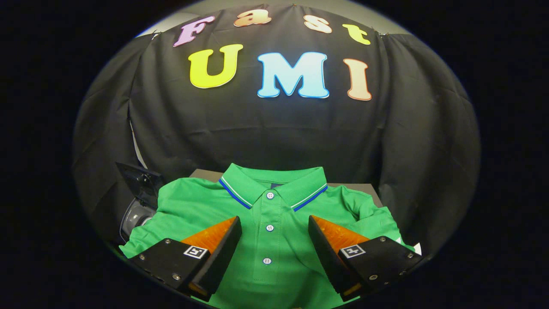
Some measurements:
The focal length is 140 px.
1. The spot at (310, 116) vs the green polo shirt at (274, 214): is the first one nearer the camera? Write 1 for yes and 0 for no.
0
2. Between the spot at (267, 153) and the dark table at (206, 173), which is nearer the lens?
dark table at (206, 173)
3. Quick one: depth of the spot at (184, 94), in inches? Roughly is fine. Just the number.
23
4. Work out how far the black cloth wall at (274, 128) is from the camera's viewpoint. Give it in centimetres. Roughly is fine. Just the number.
72
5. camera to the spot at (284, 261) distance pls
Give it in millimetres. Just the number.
121
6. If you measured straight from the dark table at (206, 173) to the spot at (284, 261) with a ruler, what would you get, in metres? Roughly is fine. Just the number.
0.26
